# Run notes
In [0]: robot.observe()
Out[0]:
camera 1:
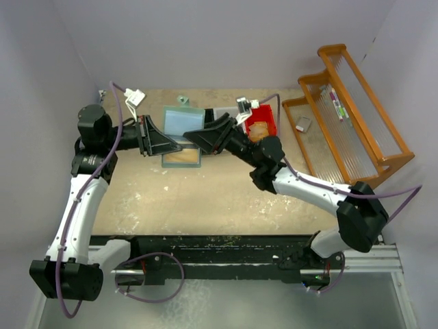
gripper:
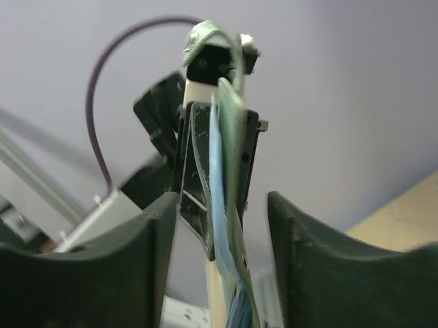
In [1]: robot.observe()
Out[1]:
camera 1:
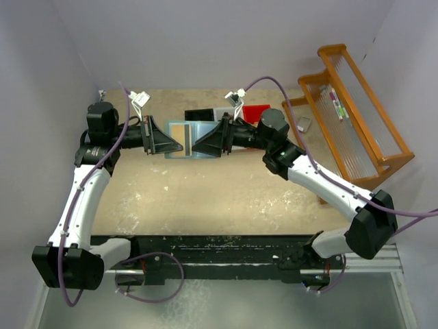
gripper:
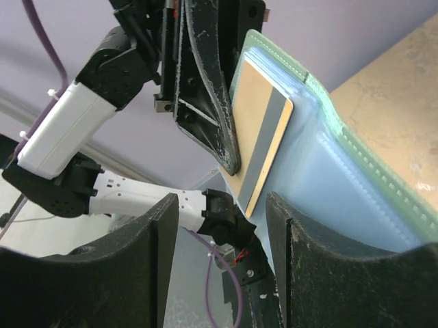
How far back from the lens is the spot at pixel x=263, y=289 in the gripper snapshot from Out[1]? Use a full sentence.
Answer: The camera is 19.5 inches from the spot at pixel x=263, y=289 in the gripper snapshot from Out[1].
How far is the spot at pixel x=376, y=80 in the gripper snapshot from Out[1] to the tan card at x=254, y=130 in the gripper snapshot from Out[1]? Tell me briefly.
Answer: Just about 21.0 inches.
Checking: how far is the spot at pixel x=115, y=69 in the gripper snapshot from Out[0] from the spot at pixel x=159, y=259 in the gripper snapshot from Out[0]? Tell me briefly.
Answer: I'd say 23.3 inches.
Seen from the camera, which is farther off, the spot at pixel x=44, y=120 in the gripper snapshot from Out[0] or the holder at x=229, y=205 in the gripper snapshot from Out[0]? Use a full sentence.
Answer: That's the spot at pixel x=44, y=120 in the gripper snapshot from Out[0].
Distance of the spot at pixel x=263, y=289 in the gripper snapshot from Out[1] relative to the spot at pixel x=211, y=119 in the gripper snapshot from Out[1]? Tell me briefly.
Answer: Around 16.0 inches, point to point.
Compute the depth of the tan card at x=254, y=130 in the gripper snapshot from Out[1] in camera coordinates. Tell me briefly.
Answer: The depth is 6.3 inches.
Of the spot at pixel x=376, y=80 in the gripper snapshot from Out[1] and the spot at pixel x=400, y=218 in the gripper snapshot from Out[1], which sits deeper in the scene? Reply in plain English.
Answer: Farther: the spot at pixel x=376, y=80 in the gripper snapshot from Out[1]
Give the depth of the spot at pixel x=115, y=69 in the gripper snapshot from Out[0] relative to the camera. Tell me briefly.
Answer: Somewhere near 23.5 inches.
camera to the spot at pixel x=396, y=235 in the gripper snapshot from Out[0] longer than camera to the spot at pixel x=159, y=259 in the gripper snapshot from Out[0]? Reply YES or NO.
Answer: YES
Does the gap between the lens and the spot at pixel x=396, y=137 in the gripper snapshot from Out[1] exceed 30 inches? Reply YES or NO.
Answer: NO
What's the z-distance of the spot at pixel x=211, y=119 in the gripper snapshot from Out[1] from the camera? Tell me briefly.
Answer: About 7.7 inches from the camera.
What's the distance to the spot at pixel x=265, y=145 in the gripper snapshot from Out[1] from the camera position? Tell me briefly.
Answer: Its depth is about 6.0 inches.
